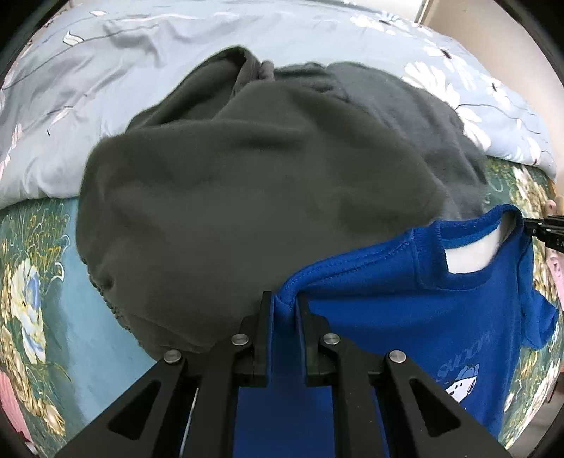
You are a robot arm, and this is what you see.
[request] Give me the range from the camera to the blue sweatshirt located at (405, 299).
[reply] Approx. 0.118m.
[request] Looking at this photo, is pixel (328, 255) farther from the camera than pixel (241, 360)?
[reply] Yep.
[request] Give me the depth of pixel (259, 183).
[reply] Approx. 0.126m.
[request] whats closer to the camera pixel (319, 354) or pixel (162, 168)
[reply] Pixel (319, 354).
[request] Would you say pixel (275, 276) lies more than 0.09m from where the camera is?
[reply] Yep.
[request] Can you tell if pixel (390, 272) is more than 0.2m away from the camera?
[reply] Nope.
[request] how far away is the blue sweatshirt located at (405, 299) from pixel (390, 272)
[reply] Approx. 0.028m.
